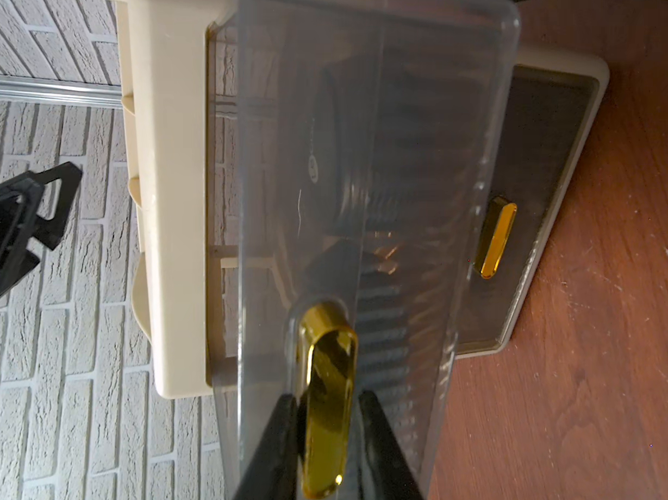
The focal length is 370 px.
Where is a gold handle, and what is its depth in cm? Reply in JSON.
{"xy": [324, 363], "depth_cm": 8.5}
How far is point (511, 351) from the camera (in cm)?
28.4
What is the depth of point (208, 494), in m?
0.671
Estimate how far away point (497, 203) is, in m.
0.217
